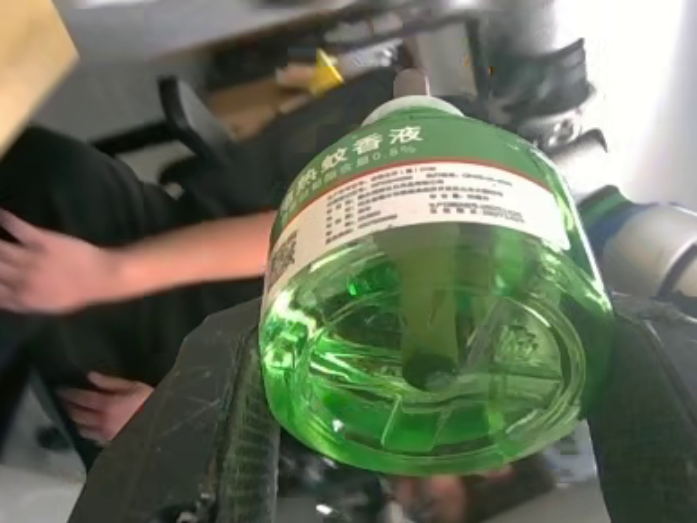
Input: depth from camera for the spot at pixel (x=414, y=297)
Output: Maybe 3.1 in.
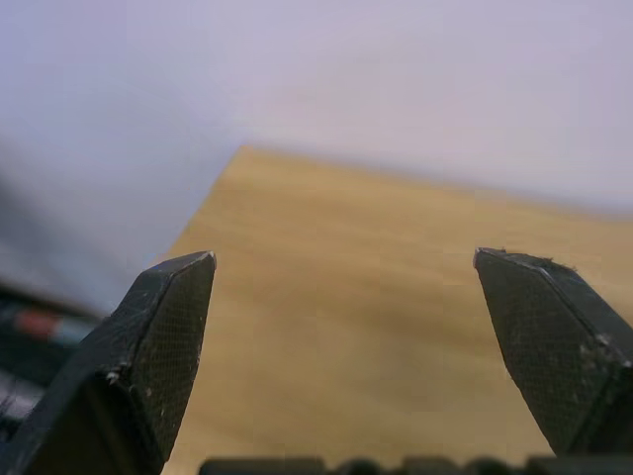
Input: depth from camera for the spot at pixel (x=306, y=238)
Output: Maybe 9.6 in.
